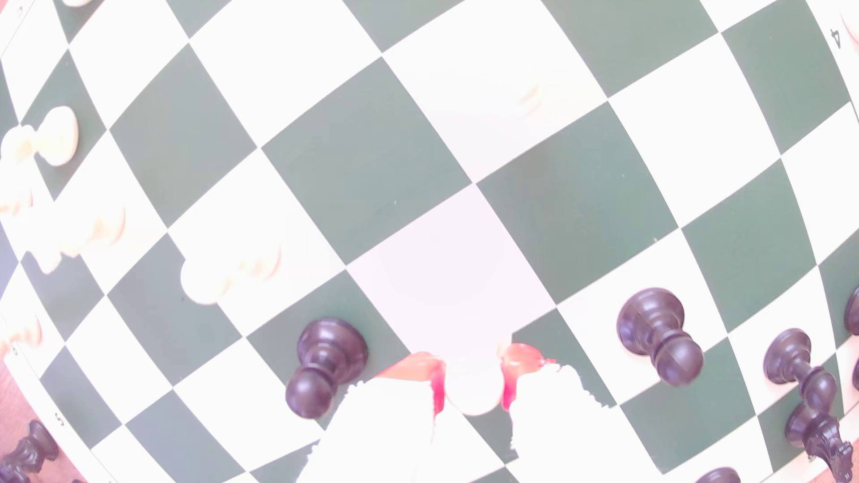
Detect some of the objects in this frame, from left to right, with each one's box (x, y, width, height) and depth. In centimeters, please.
1. green white chessboard: [0, 0, 859, 483], 12.5 cm
2. black chess pawn: [286, 318, 83, 101], 12.8 cm
3. black chess pawn: [617, 288, 87, 98], 12.4 cm
4. black chess pawn: [764, 328, 74, 84], 12.9 cm

